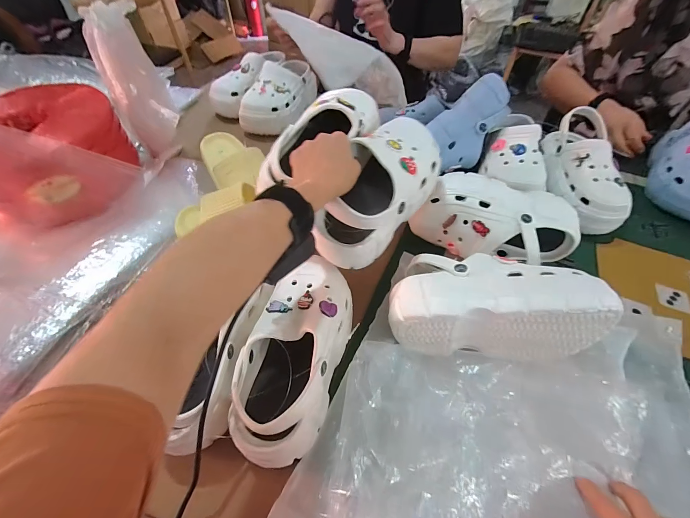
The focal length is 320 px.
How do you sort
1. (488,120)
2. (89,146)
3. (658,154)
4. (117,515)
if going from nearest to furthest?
(117,515), (89,146), (488,120), (658,154)

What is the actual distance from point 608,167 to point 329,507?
0.68 metres

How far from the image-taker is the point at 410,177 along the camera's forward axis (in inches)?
15.86

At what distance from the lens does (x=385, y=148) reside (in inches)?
15.93

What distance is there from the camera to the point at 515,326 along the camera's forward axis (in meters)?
0.36

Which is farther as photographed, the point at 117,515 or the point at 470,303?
the point at 470,303

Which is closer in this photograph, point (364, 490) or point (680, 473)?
point (364, 490)

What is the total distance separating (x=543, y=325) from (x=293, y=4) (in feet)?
7.55

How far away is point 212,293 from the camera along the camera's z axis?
20.7cm

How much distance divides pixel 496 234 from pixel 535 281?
12.4 centimetres

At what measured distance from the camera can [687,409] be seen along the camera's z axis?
0.37 metres

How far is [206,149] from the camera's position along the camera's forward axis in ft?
2.21

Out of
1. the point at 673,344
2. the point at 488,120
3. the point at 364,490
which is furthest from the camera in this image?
the point at 488,120

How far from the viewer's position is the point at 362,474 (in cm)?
31.6

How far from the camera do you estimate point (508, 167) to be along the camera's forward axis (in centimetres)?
58.2

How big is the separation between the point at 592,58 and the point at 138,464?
1.20 meters

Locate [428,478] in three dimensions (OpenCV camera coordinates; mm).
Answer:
(84, 221, 321)

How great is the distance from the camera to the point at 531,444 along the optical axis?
34.6 centimetres

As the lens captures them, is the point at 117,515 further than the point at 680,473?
No

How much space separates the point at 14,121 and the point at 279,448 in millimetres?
709

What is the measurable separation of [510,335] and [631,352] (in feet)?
0.65

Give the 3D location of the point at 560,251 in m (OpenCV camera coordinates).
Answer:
(0.330, -0.011, 0.486)

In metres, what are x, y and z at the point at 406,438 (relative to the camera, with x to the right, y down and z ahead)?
(0.067, 0.194, 0.343)
